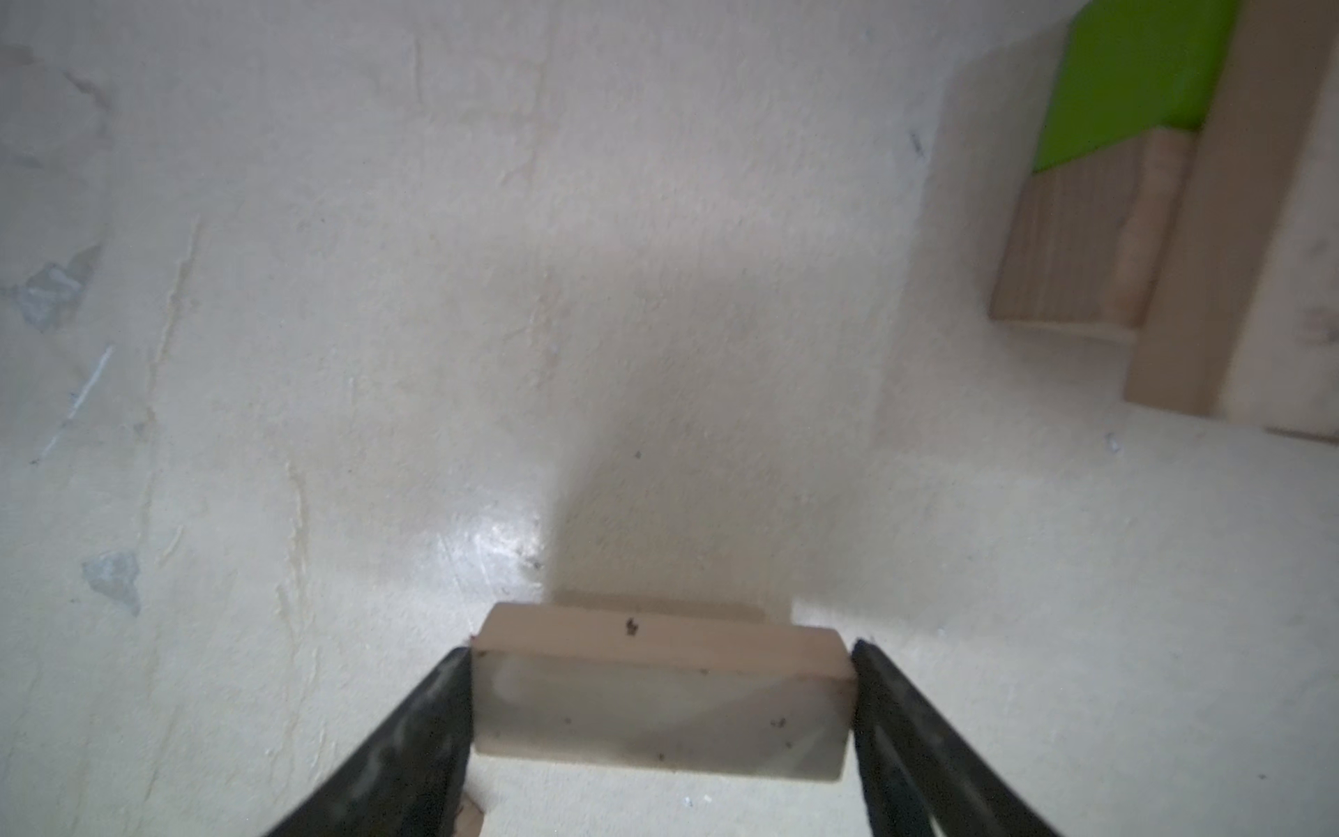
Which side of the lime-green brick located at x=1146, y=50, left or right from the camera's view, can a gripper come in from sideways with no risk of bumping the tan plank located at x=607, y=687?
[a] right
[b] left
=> a
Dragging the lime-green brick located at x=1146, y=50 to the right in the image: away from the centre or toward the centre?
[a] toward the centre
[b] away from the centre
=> b
